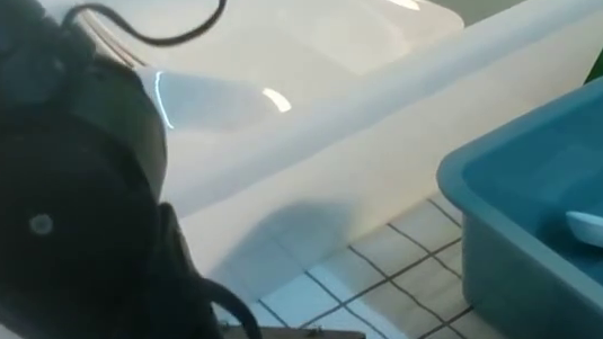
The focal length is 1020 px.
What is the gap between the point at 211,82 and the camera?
0.631 metres

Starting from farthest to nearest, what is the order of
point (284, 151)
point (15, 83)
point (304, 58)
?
point (304, 58) > point (284, 151) > point (15, 83)

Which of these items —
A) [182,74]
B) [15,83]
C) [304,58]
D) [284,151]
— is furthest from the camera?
[304,58]

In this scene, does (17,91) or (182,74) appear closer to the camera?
(17,91)

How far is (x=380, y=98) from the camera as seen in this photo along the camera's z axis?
0.529m

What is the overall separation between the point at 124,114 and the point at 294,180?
0.791ft

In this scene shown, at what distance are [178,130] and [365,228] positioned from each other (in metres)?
0.132

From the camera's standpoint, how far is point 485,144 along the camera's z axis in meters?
0.596

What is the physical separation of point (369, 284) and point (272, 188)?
12.5 cm

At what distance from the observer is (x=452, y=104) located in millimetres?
620

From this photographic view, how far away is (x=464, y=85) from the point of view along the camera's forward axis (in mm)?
610

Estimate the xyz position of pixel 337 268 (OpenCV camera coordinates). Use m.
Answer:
(0.022, 0.061, 0.627)

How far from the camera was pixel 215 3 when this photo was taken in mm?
868

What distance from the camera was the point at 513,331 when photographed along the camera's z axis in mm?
579

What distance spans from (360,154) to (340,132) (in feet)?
0.198

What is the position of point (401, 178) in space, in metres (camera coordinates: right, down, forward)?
(0.063, 0.006, 0.639)

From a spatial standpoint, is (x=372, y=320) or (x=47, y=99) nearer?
(x=47, y=99)

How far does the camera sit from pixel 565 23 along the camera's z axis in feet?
2.117

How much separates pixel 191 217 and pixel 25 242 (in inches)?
7.78

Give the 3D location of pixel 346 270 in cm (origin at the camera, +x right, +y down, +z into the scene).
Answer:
(2.8, 6.2, 62.6)

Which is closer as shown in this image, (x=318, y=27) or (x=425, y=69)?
(x=425, y=69)

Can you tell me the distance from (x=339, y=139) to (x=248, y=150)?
0.209 ft

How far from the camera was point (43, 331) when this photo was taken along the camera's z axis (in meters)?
0.296
